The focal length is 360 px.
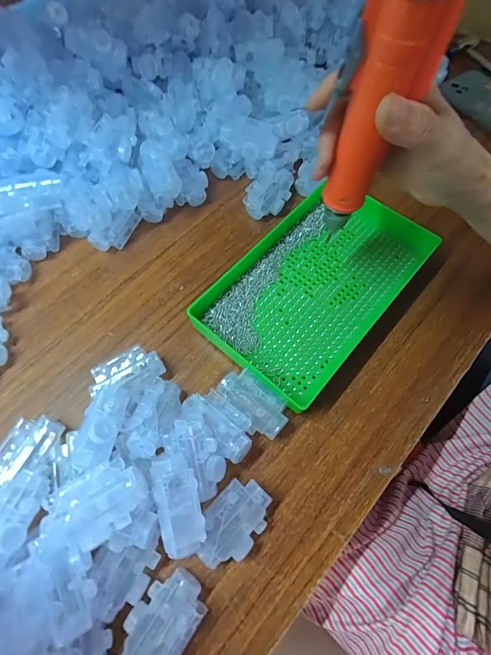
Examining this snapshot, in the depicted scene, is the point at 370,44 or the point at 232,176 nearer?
the point at 370,44

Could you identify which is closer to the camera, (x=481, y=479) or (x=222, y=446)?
(x=222, y=446)

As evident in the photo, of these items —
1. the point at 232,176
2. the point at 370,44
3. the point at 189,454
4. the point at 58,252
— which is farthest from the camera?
the point at 232,176

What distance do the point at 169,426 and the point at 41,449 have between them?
111mm

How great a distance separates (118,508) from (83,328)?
0.668 feet

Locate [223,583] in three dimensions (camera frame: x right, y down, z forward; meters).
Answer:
(-0.018, 0.209, 0.292)

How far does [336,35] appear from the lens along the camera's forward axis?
21.54 inches

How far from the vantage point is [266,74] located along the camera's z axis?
482 mm

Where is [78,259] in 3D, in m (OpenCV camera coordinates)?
(-0.197, -0.081, 0.423)

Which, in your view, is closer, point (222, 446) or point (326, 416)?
point (222, 446)

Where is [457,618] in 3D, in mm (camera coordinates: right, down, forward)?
(203, 279, 343)

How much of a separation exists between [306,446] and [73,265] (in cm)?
32.8

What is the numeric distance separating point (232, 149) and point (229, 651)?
0.49 metres

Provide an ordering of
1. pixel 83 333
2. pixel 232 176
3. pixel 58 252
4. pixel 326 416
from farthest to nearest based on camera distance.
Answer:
pixel 232 176
pixel 58 252
pixel 83 333
pixel 326 416

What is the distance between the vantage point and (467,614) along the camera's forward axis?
1.102 ft

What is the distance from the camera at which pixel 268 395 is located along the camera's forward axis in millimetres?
328

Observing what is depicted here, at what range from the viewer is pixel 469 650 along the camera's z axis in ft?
1.09

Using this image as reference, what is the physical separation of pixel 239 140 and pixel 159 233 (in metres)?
0.15

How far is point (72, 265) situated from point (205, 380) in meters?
0.21

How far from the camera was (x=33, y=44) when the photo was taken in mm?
431

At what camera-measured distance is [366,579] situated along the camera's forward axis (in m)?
0.35

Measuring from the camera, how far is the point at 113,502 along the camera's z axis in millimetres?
244

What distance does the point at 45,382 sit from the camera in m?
0.36
